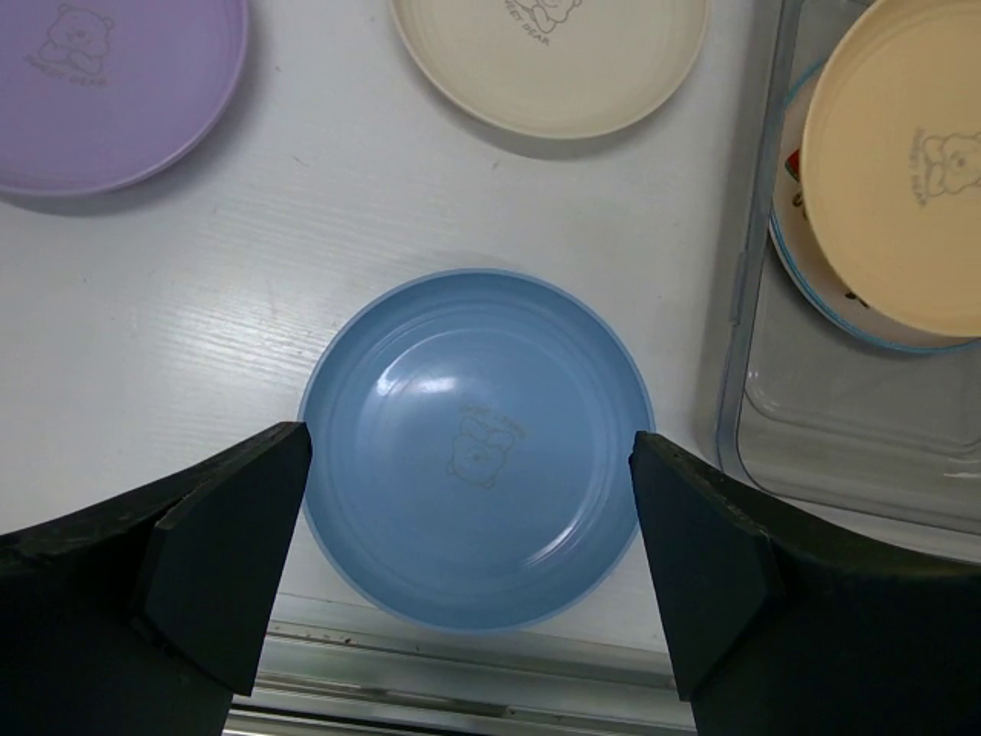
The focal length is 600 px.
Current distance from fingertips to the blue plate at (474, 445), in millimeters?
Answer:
about 200 mm
